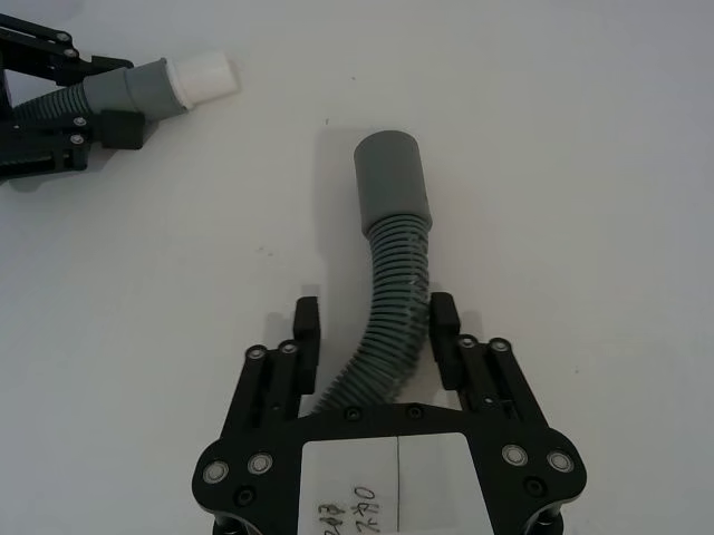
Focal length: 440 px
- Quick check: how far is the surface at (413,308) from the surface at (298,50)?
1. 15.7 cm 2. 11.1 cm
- 1
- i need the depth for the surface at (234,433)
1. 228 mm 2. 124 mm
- 2
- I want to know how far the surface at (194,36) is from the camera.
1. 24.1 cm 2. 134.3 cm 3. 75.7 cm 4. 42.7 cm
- 1
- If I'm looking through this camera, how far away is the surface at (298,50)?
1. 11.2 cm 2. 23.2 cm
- 2
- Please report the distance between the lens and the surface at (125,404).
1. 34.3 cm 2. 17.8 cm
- 2
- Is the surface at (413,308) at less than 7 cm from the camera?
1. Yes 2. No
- 2
